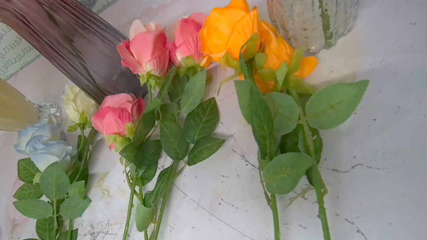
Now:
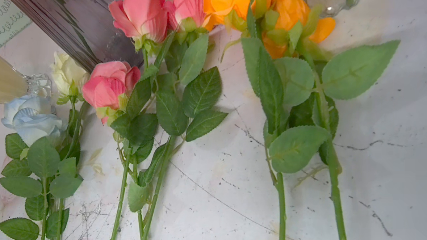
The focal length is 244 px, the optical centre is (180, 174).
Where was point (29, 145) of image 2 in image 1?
[41, 170]
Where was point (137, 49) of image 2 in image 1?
[142, 83]
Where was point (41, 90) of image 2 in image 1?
[51, 117]
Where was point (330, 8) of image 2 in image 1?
[312, 48]
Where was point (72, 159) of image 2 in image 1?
[81, 182]
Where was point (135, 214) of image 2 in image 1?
[141, 234]
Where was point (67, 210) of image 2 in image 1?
[75, 230]
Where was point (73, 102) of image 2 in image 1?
[82, 129]
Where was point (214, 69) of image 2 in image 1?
[212, 99]
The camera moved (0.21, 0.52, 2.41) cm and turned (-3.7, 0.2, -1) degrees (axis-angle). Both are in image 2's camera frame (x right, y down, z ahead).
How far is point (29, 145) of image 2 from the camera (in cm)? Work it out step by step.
In image 1: (41, 170)
Lens distortion: small
Corrected for the turn = (41, 170) rotated by (3.7, -0.2, 1) degrees = (40, 152)
Parallax in x = 40 - 29 = 11 px
Pixels from centre = 40 - 180 = -140 px
Depth = (focal length * move right - pixels from centre * move ahead) / parallax = (244 * 0.21 - (-140) * 2.41) / 11 = (51.24 - (-337.4)) / 11 = 388.64 / 11 = 35.3 cm
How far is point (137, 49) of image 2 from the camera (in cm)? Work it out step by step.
In image 1: (142, 83)
Lens distortion: small, but non-square pixels can throw off triangulation
Depth by eye: about 28.1 cm
